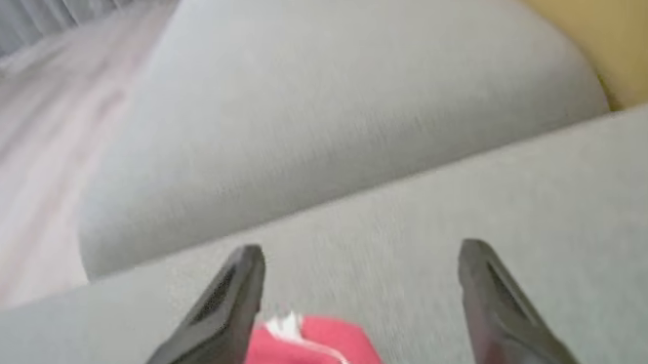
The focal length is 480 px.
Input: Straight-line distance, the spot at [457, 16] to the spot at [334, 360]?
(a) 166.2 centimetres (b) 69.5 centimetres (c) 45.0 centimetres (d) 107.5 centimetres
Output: (c)
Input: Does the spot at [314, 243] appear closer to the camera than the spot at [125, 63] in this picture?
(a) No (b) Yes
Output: (b)
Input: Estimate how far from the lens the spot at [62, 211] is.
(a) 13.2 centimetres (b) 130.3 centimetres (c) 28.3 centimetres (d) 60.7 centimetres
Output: (b)
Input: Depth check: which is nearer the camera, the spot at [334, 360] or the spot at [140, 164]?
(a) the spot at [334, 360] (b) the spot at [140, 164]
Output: (a)
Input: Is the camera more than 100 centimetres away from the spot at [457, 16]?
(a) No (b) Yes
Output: (a)
